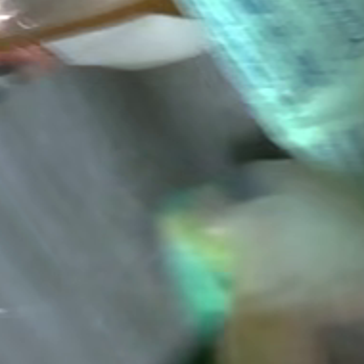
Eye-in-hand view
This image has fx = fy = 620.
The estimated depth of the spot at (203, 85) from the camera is 11 cm.
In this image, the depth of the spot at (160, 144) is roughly 12 cm.
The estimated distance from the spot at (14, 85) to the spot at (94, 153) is 2 cm.
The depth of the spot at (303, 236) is 8 cm.
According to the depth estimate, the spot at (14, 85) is 12 cm from the camera.
